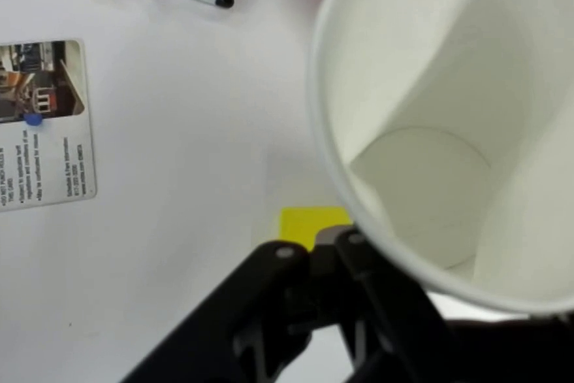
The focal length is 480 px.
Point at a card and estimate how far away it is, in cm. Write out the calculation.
Position in the image: (32, 163)
Edges: (21, 43), (35, 205)
Apparent size = sqrt((35 - 21)^2 + (205 - 43)^2) = 163 px
True size ≈ 8.2 cm
Depth = focal length * true size / apparent size = 480 * 8.2 / 163 = 24.1 cm
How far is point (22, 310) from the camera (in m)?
0.22
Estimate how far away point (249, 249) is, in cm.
23.9
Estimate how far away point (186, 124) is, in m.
0.25
